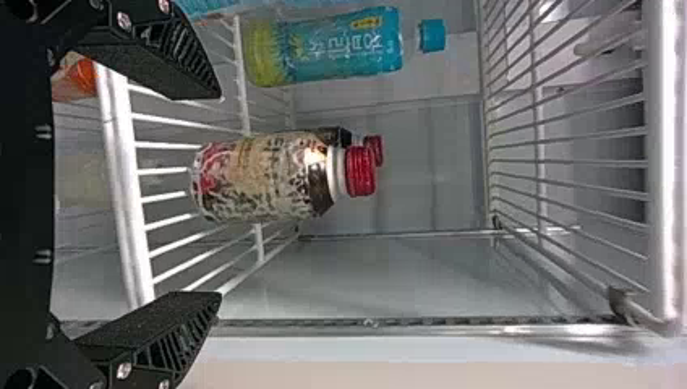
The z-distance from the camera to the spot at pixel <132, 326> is 0.126 m.
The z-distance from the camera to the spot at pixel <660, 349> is 0.186 m.
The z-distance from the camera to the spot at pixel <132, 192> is 0.201 m.
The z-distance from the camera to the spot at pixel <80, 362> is 0.089 m.
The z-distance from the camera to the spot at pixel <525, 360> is 0.186 m.
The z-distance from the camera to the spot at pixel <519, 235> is 0.395 m.
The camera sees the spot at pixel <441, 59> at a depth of 0.484 m.
